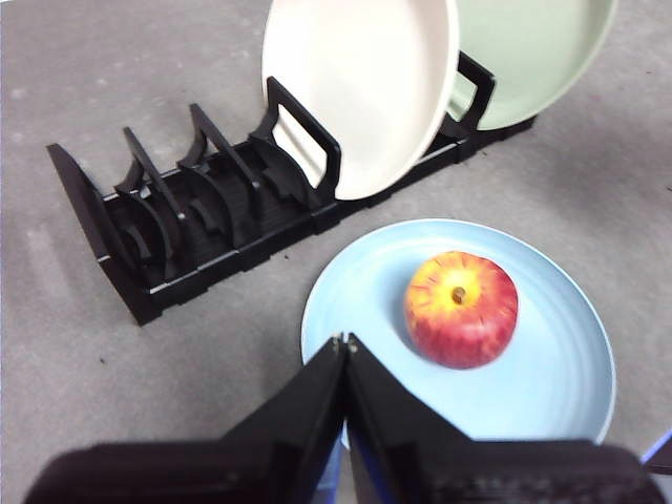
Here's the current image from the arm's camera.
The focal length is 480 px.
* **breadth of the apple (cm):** 7
